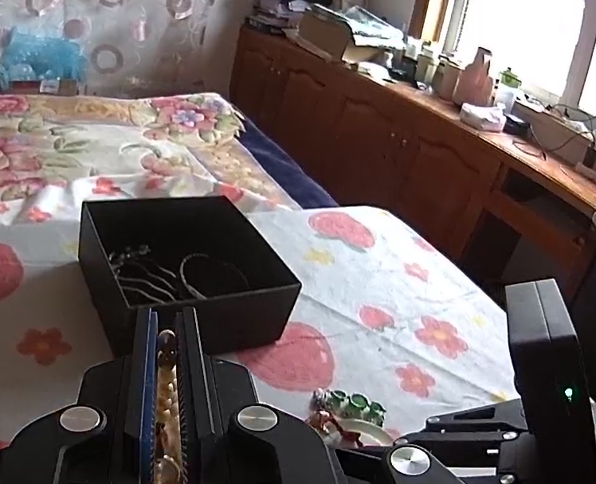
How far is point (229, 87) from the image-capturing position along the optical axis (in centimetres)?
244.4

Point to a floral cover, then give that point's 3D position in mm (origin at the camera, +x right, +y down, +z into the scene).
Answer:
[9, 154], at (-695, -212, 1030)

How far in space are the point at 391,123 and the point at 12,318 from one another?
1.562 metres

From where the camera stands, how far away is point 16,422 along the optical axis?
23.6 centimetres

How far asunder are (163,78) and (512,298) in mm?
2252

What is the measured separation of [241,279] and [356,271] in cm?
14.6

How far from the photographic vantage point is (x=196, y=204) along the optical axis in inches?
16.02

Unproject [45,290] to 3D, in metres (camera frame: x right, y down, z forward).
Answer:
(-0.188, 0.040, 0.333)

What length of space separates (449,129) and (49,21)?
5.493 feet

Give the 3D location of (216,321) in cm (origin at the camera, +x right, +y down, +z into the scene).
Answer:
(-5.2, 5.2, 31.8)

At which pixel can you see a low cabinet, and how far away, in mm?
(407, 130), 1644 mm

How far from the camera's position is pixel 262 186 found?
1247 millimetres

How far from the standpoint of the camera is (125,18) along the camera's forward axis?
6.336 ft

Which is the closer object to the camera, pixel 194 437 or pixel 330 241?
pixel 194 437

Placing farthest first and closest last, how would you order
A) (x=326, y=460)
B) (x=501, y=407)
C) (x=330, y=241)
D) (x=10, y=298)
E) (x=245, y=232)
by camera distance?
1. (x=330, y=241)
2. (x=245, y=232)
3. (x=10, y=298)
4. (x=501, y=407)
5. (x=326, y=460)

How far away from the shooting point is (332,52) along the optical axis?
1877 millimetres

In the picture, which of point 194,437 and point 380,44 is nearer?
point 194,437

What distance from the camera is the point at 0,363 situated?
10.40 inches

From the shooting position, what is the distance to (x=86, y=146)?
3.801ft

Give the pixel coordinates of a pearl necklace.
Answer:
[166, 380]
